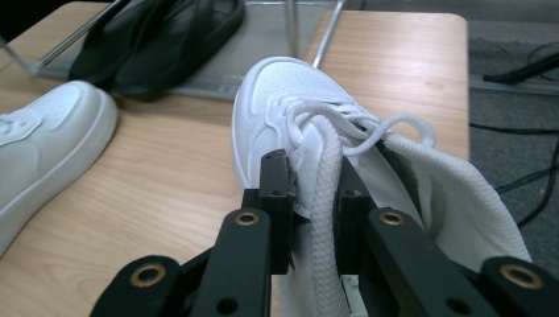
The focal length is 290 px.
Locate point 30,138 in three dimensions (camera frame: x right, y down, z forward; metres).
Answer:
(-0.245, -0.021, 0.281)

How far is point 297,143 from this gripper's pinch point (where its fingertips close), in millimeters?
15

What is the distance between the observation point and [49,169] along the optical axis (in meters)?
0.295

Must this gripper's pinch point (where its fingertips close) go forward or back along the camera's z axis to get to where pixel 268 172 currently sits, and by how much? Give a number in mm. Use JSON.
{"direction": "back", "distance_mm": 21}

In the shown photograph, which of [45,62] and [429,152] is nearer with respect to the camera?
[429,152]

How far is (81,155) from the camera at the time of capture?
1.045 ft

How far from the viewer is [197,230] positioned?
0.266m

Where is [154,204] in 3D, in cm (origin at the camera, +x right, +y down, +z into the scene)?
(-12.5, 4.6, 29.0)

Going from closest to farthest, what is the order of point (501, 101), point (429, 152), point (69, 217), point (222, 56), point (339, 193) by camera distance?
point (339, 193), point (429, 152), point (69, 217), point (222, 56), point (501, 101)

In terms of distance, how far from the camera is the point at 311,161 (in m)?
0.099

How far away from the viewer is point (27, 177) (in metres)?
0.281

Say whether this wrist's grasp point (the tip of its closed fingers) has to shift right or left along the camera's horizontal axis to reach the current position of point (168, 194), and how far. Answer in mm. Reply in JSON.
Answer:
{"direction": "left", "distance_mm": 122}

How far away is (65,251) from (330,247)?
0.979 ft

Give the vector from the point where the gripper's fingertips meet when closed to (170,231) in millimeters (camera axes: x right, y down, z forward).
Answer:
(-110, 60, 156)

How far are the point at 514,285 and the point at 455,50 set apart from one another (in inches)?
15.50

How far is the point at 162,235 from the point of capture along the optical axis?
0.267m

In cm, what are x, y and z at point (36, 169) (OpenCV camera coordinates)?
(-24.4, 1.1, 28.6)

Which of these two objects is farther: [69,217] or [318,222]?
[69,217]

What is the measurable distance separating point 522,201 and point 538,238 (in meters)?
0.118

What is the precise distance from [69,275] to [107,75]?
254 mm

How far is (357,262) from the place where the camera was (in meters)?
0.081

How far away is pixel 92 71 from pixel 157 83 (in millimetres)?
106

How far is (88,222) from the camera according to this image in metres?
0.288

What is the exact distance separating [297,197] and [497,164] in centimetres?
115.1

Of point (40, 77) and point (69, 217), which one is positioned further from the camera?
point (40, 77)

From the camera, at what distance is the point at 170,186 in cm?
29.9

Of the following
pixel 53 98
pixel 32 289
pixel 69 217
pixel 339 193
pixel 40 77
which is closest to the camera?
pixel 339 193
